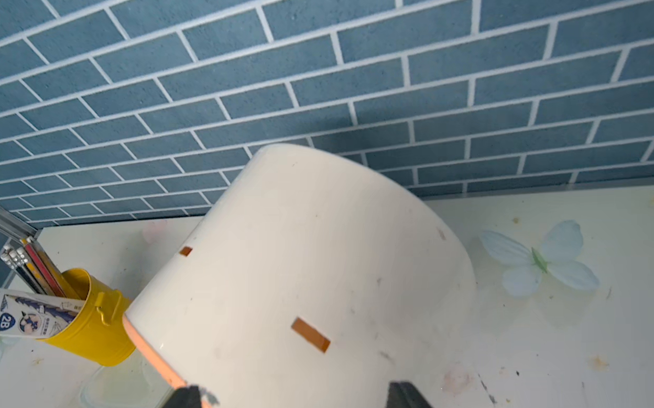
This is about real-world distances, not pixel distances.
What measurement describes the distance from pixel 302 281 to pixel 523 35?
303 millimetres

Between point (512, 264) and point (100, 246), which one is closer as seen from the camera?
point (512, 264)

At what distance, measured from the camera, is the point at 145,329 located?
0.695 feet

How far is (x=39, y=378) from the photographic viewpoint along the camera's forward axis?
0.502 m

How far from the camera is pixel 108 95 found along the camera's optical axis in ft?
1.375

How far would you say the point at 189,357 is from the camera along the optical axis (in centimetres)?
19.3

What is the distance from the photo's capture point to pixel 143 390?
1.500 ft

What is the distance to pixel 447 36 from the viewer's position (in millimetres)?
349

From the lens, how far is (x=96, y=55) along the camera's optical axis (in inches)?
14.64

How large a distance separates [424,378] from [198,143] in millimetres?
391

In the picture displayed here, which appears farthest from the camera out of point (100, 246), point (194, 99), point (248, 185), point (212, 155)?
point (100, 246)

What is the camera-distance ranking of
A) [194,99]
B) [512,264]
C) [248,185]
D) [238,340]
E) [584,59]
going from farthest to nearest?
[512,264]
[194,99]
[584,59]
[248,185]
[238,340]

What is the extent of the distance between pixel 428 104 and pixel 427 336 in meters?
0.262

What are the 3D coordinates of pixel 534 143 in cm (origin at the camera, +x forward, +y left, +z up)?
(45.8, -24.5, 6.9)

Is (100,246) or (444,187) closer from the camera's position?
(444,187)

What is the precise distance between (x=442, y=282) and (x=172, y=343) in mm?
174

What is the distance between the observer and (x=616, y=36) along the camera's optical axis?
34.8 cm

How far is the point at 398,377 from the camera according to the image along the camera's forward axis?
215 millimetres

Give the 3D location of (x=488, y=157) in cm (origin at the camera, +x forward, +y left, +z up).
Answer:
(48.1, -20.2, 5.6)

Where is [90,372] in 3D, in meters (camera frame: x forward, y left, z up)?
(0.488, 0.353, -0.235)

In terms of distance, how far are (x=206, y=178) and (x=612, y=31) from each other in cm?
49.9

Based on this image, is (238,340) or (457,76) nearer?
(238,340)

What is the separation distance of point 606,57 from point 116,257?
2.357ft
